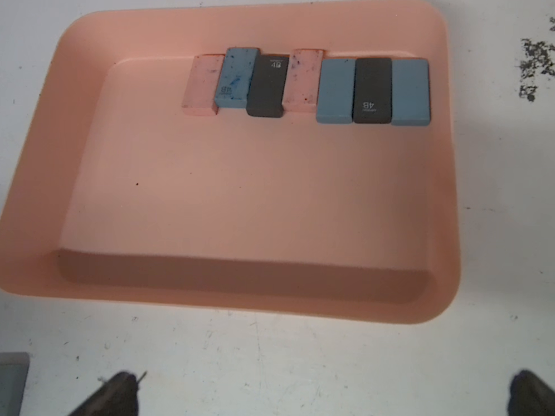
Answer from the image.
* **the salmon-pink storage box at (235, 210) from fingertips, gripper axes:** left by 6.1 cm / down by 4.4 cm / forward by 15.5 cm
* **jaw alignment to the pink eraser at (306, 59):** left by 1.5 cm / up by 3.7 cm
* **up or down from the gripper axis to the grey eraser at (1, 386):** down
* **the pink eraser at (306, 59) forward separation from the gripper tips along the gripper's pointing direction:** 21.8 cm
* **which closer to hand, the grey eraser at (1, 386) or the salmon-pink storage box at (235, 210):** the salmon-pink storage box
